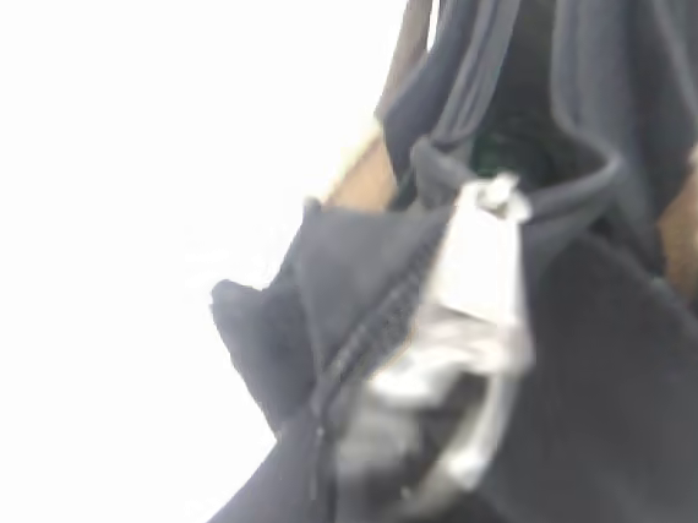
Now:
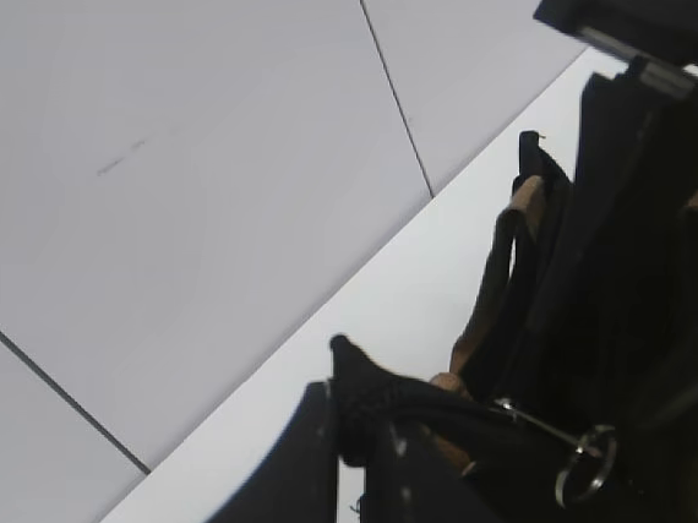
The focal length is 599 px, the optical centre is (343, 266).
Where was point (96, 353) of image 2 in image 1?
out of view
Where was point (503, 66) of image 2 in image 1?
out of view
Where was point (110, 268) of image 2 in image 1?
out of view
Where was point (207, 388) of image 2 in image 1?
out of view
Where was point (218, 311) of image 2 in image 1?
out of view
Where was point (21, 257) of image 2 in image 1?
out of view
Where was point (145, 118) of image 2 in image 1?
out of view
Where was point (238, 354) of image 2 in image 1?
out of view
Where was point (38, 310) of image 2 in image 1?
out of view
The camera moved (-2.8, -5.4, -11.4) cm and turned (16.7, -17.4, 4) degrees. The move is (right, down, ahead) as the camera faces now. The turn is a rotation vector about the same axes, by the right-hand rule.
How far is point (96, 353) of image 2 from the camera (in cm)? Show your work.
In image 1: out of view, so can't triangulate
Estimated depth: about 46.6 cm
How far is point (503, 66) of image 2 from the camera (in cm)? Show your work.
In image 1: out of view, so can't triangulate
Estimated depth: about 66.7 cm
